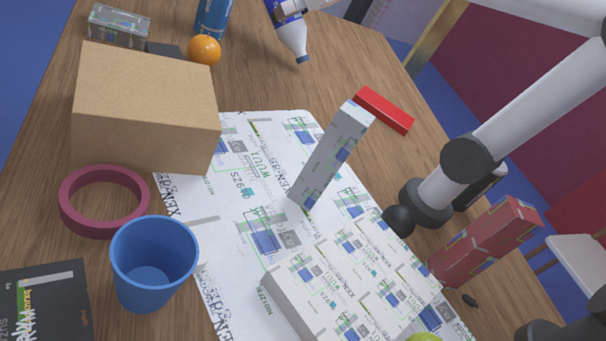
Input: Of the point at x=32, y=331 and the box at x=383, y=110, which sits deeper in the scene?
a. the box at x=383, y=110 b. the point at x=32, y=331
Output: a
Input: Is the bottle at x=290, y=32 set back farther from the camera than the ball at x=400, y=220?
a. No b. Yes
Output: b
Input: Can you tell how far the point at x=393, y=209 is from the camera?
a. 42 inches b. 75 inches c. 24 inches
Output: c
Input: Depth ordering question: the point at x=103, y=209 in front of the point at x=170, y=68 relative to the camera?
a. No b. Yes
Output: b
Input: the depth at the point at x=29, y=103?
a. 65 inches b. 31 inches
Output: a
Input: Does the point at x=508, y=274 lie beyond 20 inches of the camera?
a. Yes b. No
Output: a
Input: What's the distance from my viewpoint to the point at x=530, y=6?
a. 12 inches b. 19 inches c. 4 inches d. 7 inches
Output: b
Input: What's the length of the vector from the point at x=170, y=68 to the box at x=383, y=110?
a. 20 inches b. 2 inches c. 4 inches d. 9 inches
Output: a
